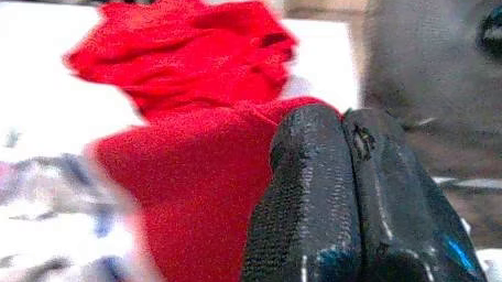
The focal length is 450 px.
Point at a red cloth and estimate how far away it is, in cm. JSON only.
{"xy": [181, 52], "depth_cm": 52.5}
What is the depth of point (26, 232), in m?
0.202
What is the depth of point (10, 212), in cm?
21.8
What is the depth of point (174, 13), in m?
0.716
